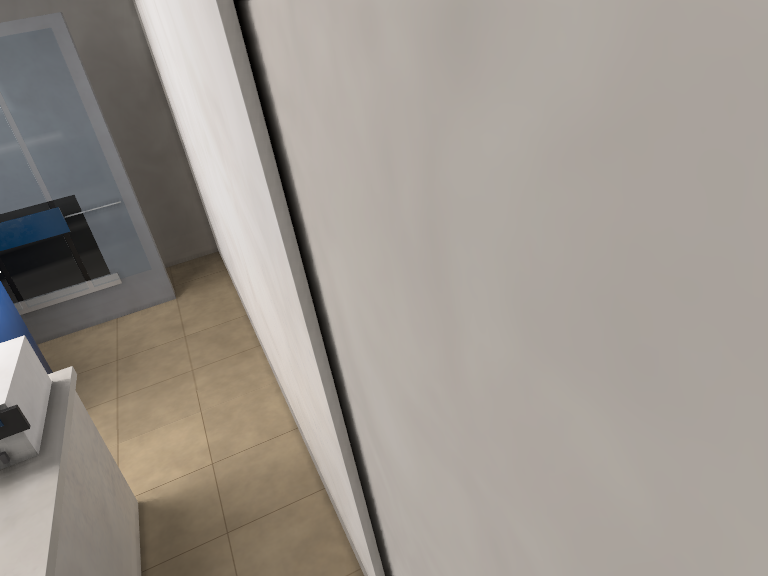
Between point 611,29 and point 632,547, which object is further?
point 632,547

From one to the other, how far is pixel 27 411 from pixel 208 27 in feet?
5.740

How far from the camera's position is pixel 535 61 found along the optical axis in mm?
276

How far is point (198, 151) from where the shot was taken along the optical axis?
2451 millimetres

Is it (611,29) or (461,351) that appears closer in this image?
(611,29)

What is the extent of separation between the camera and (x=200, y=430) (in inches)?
130.87

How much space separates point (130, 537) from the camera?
2.565 m

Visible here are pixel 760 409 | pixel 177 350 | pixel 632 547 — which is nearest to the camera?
pixel 760 409

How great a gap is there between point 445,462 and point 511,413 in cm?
24.4

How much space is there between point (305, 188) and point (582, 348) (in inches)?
24.54

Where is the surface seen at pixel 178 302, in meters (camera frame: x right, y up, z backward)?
(-1.788, -0.126, -4.834)

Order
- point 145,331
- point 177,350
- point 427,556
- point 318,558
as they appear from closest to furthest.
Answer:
point 427,556 → point 318,558 → point 177,350 → point 145,331

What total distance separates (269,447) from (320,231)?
2499mm

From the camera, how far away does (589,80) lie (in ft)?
0.811

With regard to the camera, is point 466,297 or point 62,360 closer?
point 466,297

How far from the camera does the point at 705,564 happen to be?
284 millimetres

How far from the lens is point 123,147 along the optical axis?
496.4 cm

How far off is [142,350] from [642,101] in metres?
4.490

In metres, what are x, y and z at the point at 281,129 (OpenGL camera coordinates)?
(-0.163, 0.252, -0.883)

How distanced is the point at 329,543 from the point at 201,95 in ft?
6.476

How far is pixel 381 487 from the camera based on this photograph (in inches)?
45.47

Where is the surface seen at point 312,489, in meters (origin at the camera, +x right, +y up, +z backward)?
(-0.360, -1.014, -2.795)

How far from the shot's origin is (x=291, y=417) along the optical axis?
3.292 meters
